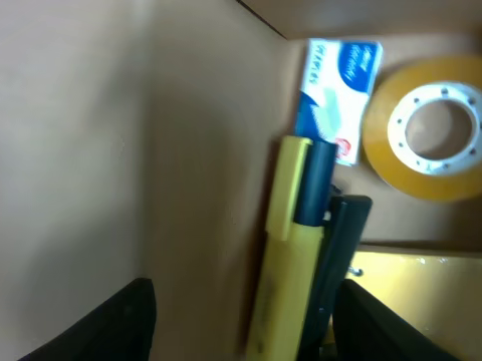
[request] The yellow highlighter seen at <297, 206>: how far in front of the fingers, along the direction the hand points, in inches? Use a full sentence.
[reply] The along-axis distance from the fingertips to the yellow highlighter seen at <297, 206> works out to 1.6 inches.
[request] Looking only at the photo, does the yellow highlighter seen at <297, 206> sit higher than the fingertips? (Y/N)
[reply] Y.
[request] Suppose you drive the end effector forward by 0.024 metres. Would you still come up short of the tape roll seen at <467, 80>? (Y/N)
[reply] Y
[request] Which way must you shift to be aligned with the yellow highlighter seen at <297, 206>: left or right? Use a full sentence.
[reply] To bring the tool in line with the yellow highlighter seen at <297, 206>, nudge it right.
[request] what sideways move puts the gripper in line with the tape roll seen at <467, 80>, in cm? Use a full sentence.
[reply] Relative to the jaws, the side-to-side position of the tape roll seen at <467, 80> is 8.8 centimetres right.
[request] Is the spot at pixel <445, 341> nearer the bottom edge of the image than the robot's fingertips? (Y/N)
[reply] Y.
